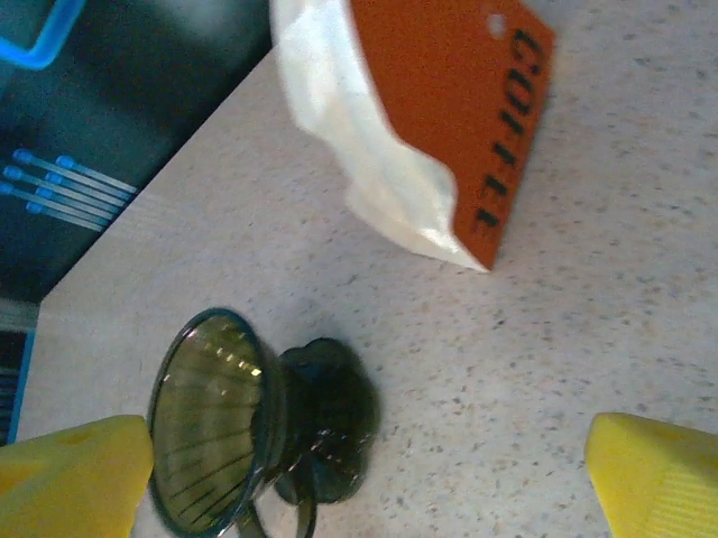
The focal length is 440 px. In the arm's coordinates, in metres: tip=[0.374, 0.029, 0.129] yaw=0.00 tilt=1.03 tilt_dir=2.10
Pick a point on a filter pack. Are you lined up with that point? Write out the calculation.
Filter pack: pixel (421, 123)
Spot straight below the gripper: (559, 439)
Offset right in the picture: about -0.006 m
Offset up in the picture: about 0.112 m
Picture right, in the arm's axes = (cos(yaw), sin(yaw)) = (cos(0.00), sin(0.00)) = (1.000, 0.000)
Picture up, in the arm's axes = (-sin(yaw), cos(yaw)) = (0.000, 1.000)
Move = offset right * picture right + offset up * picture up = -0.006 * (1.000, 0.000) + 0.112 * (0.000, 1.000) = (-0.006, 0.112) m
Goal = tip + move = (0.374, 0.029) + (-0.006, 0.112) = (0.368, 0.141) m
Distance to move = sqrt((-0.006)^2 + 0.112^2) = 0.112 m
Lined up (within 0.02 m)? 0.112 >= 0.02, so no
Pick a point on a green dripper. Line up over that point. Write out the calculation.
Green dripper: pixel (241, 420)
Spot straight below the gripper: (559, 439)
Offset right in the picture: about -0.159 m
Offset up in the picture: about 0.012 m
Picture right, in the arm's axes = (cos(yaw), sin(yaw)) = (cos(0.00), sin(0.00)) = (1.000, 0.000)
Picture up, in the arm's axes = (-sin(yaw), cos(yaw)) = (0.000, 1.000)
Move = offset right * picture right + offset up * picture up = -0.159 * (1.000, 0.000) + 0.012 * (0.000, 1.000) = (-0.159, 0.012) m
Goal = tip + move = (0.374, 0.029) + (-0.159, 0.012) = (0.215, 0.041) m
Distance to move = sqrt((-0.159)^2 + 0.012^2) = 0.159 m
Lined up before moving (within 0.02 m)? 0.159 >= 0.02, so no
